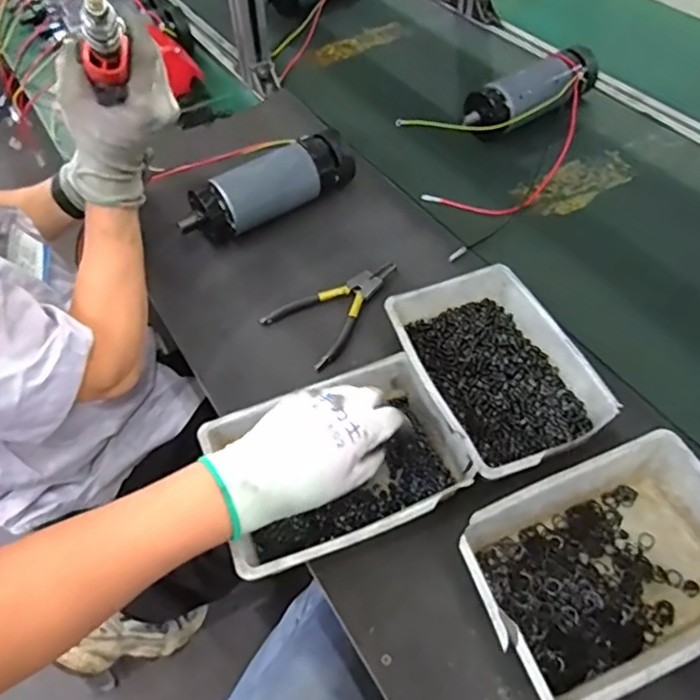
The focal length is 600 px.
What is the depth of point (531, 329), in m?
0.540
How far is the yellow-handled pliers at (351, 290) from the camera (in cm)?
65.7
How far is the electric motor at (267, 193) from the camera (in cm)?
74.6
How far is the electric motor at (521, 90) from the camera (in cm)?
87.9
